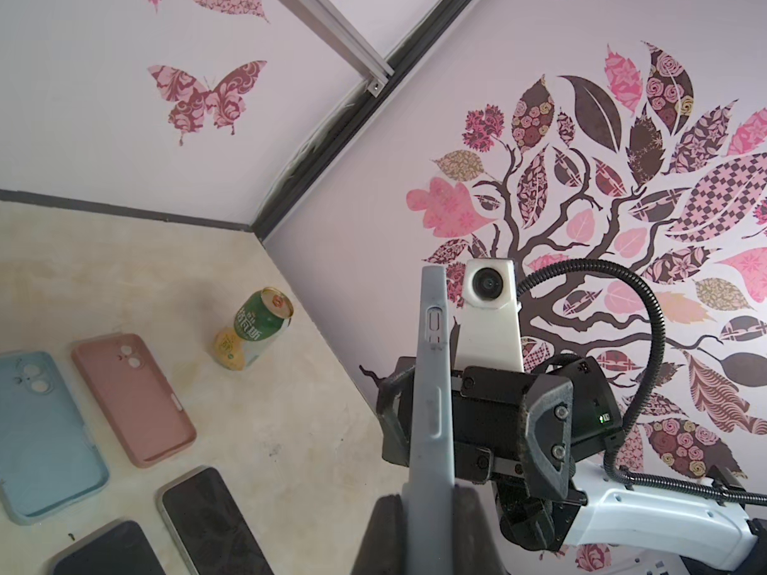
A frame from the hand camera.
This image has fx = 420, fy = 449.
1. From the camera, how far is the standing green can? Use a full sentence.
Looking through the camera, the standing green can is about 0.581 m away.
2. I'd like the distance from the camera to the empty blue shell at (29, 433). Use a full sentence.
The empty blue shell at (29, 433) sits 0.381 m from the camera.
3. Camera distance of the pale grey matte case? Use a full sentence.
From the viewpoint of this photo, the pale grey matte case is 0.121 m away.
4. If you measured the pink shell at (133, 396) with a tape, what would you get along its longest side? Use a full sentence.
The span of the pink shell at (133, 396) along its longest direction is 0.155 m.
